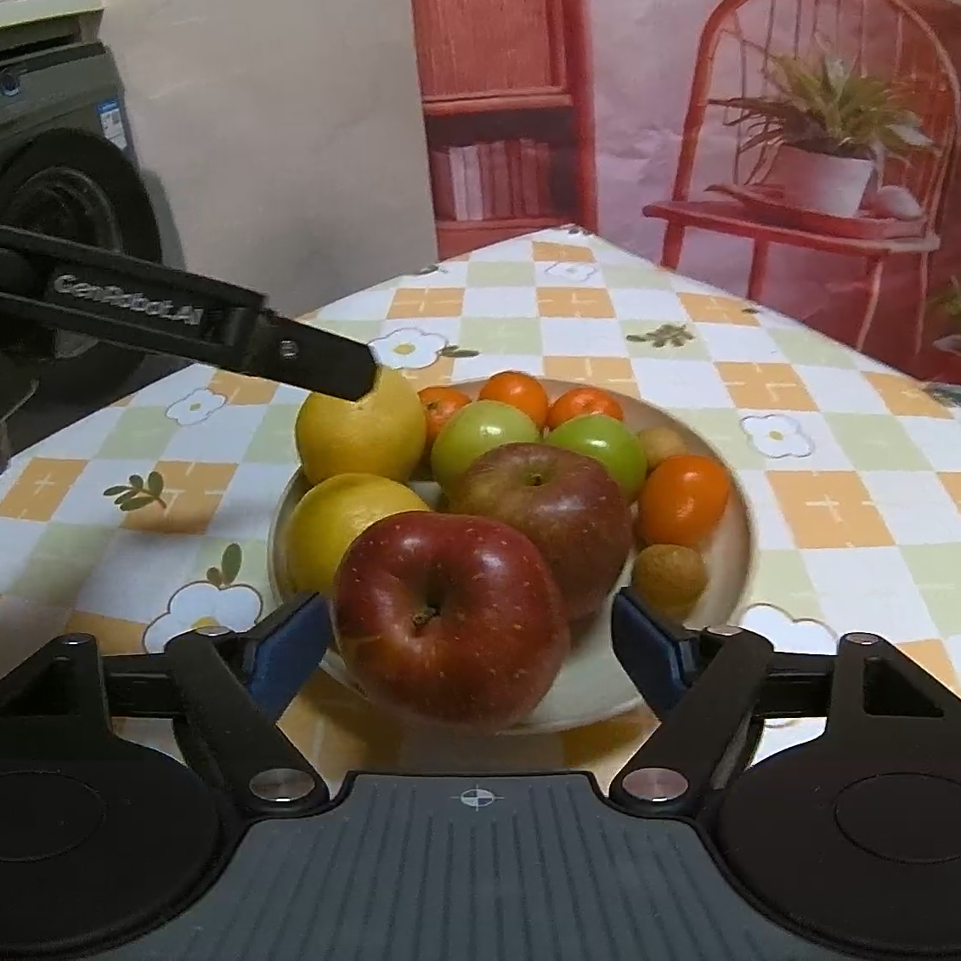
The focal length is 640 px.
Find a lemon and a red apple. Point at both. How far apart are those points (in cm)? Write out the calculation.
Lemon: pixel (378, 433), depth ≈ 24.8 cm
Red apple: pixel (449, 613), depth ≈ 15.3 cm
Difference across the image ≈ 5.6 cm
Depth difference = 24.8 − 15.3 = 9.5 cm
Total distance = √(difference across the image² + depth difference²) = √(5.6² + 9.5²) = 11.0 cm
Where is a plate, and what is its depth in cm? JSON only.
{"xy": [590, 690], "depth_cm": 20.2}
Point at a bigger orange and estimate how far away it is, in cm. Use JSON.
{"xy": [685, 494], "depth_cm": 24.0}
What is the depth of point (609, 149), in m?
0.710
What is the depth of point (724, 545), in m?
0.238
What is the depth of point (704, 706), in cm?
7.3
